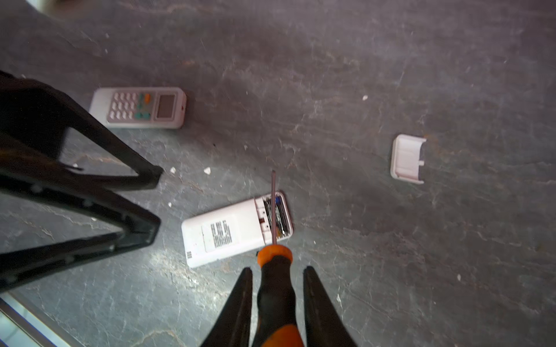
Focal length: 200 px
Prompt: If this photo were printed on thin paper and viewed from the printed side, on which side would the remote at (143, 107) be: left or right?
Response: left

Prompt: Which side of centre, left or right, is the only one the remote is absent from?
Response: right

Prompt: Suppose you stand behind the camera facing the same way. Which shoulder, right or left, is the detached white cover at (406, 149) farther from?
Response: left

